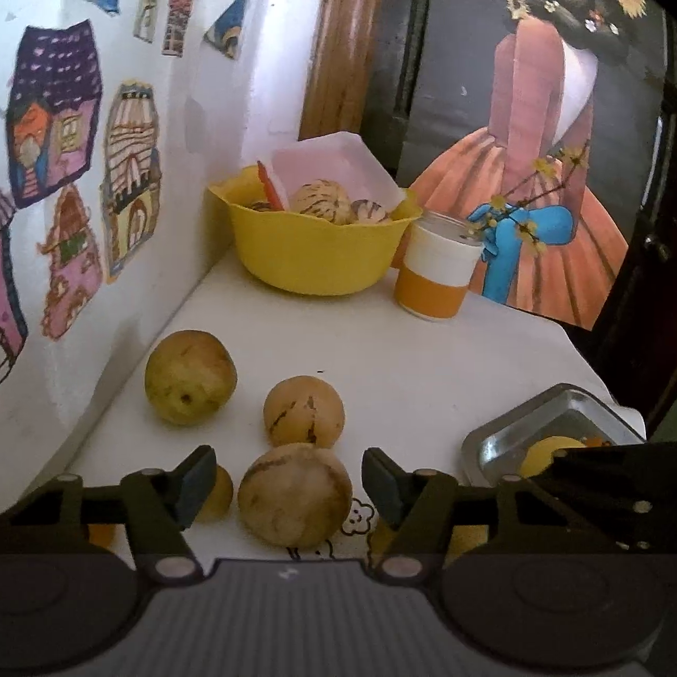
Input: Suppose a haze effect is added that grows stronger toward the bottom of the picture; which of the orange-and-white cup or the small brown fruit at (226, 485) looks hazier?
Output: the small brown fruit
Input: If you index the photo as a matrix with rows counted from the top, does the orange-and-white cup sit in an earlier row than the small brown fruit at (226, 485)?
Output: yes
Input: If a vertical line swept across the image from left to right, which would it hit last: the orange-and-white cup or the small brown fruit at (226, 485)?
Output: the orange-and-white cup
Input: If this photo were mirrored top-to-bottom, would the pale round fruit at (295, 494) appear on the right or left of the orange-and-white cup?
Output: left
Input: With a depth crop keeping only points closer than some threshold, which of the pale round fruit at (295, 494) or the orange-and-white cup could be kept while the other is removed?
Output: the pale round fruit
